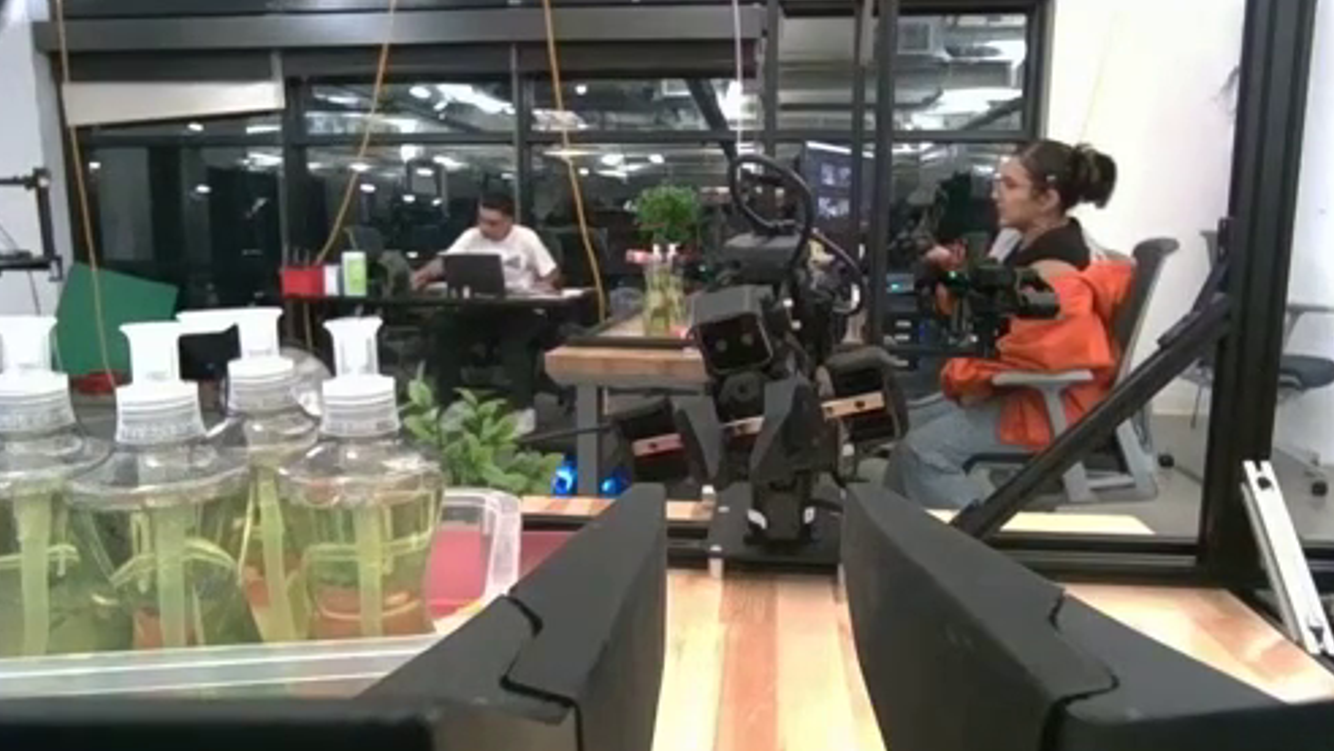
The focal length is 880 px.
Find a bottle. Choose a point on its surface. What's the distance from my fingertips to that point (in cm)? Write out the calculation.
Where the fingertips would meet: at (762, 530), depth ≈ 11.0 cm
Bottle: at (359, 486), depth ≈ 30.4 cm
Forward = object depth - fingertip depth = 30.4 - 11.0 = 19.4 cm
Right of the fingertips ≈ -12.1 cm
Down from the fingertips ≈ 1.9 cm
Straight-line distance = √(forward² + right² + down²) = √(19.4² + (-12.1)² + 1.9²) = 22.9 cm
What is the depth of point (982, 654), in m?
0.067
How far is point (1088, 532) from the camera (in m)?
0.779
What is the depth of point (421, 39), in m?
4.116
